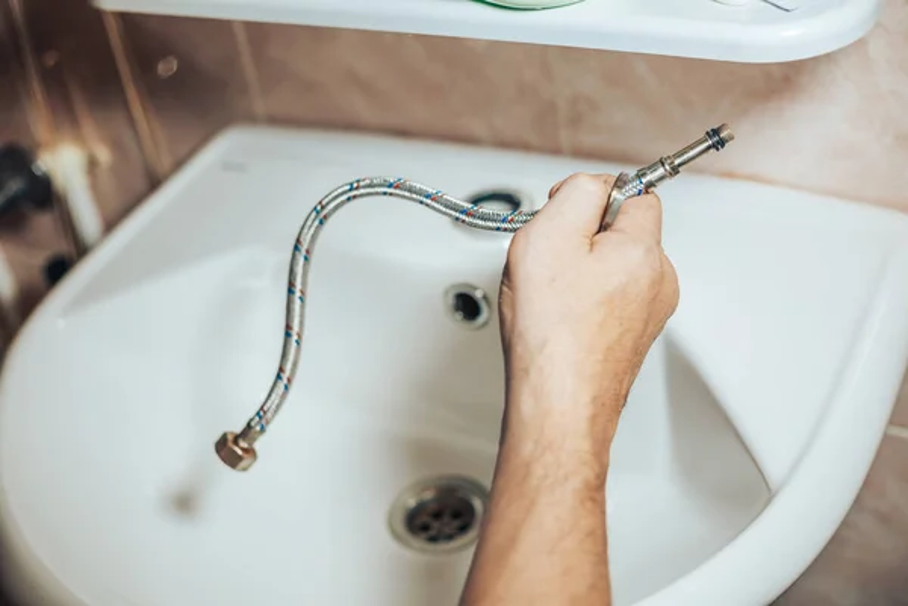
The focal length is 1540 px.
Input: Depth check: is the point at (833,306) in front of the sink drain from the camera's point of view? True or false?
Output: True.
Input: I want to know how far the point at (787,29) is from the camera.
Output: 771 millimetres.
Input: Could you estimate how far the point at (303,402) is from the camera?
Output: 1027 millimetres.
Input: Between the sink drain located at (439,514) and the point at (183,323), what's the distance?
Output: 208 millimetres.
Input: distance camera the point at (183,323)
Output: 1008 millimetres.
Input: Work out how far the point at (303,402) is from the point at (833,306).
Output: 362 millimetres.
